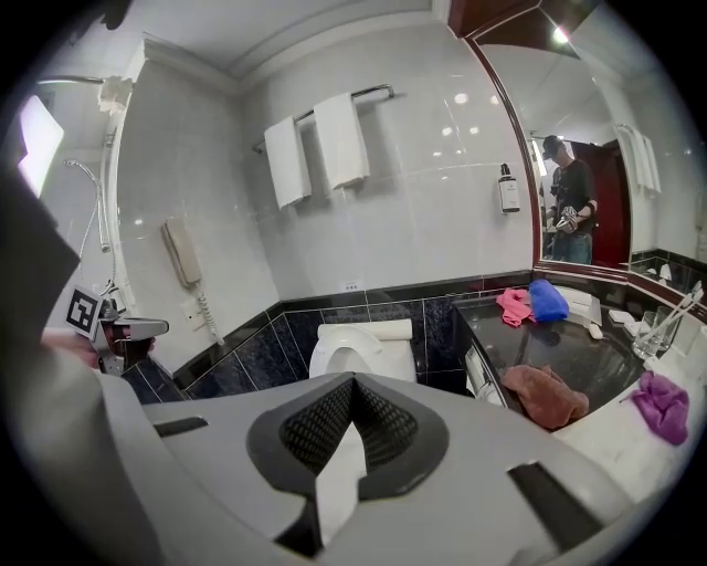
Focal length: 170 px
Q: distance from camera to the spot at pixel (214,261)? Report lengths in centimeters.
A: 51.0
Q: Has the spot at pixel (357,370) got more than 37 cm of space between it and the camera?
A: Yep.
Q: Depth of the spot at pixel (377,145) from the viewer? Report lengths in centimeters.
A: 49.0
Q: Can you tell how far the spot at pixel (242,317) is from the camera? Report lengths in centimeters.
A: 60.2
